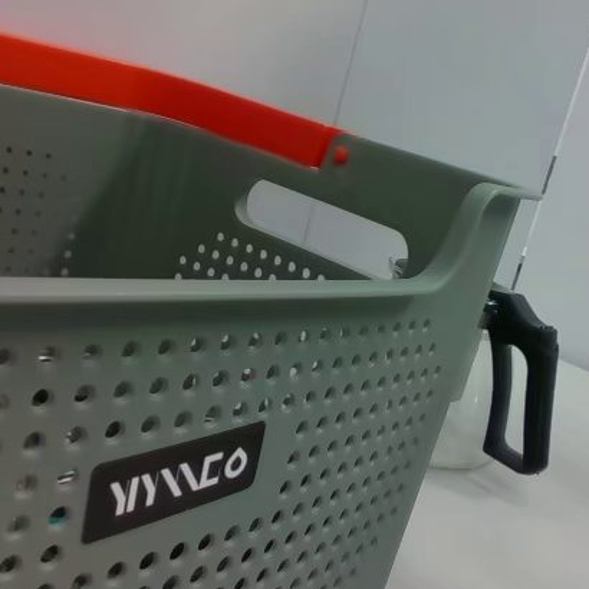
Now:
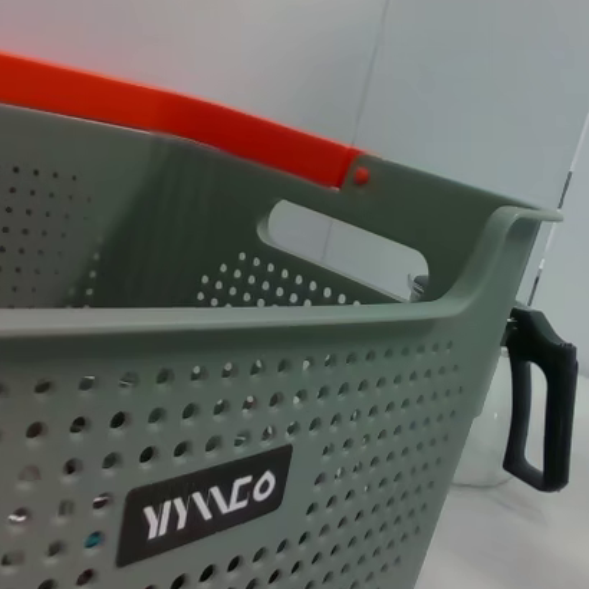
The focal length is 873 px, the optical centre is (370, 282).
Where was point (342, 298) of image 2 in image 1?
[321, 278]
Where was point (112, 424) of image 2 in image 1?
[77, 397]
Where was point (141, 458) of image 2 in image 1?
[107, 433]
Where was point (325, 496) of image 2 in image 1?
[299, 474]
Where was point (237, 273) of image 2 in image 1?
[215, 254]
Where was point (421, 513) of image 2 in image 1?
[398, 494]
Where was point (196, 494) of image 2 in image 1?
[165, 471]
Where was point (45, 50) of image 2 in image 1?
[18, 25]
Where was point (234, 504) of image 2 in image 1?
[205, 482]
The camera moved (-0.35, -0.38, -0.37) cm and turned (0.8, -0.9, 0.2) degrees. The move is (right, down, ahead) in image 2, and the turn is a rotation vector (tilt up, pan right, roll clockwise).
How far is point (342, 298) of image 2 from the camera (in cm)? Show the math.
In image 1: (321, 278)
Lens distortion: small
Without the rotation = (321, 278) rotated by (-0.8, 0.9, -0.2) degrees = (335, 290)
Parallax in y = 290 - 298 = -8 px, too small to triangulate
Depth ≈ 44.5 cm
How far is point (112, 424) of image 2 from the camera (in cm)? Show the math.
In image 1: (77, 397)
Lens distortion: small
Without the rotation = (77, 397) rotated by (-0.8, 0.9, -0.2) degrees = (92, 410)
Parallax in x = 92 - 112 = -20 px
Pixels from centre = 92 - 370 = -278 px
Depth = (focal length * move right - pixels from centre * move ahead) / parallax = (873 * (-0.35) - (-278) * (-0.37)) / (-20) = (-305.55 - 102.86) / (-20) = -408.41 / (-20) = 20.4 cm
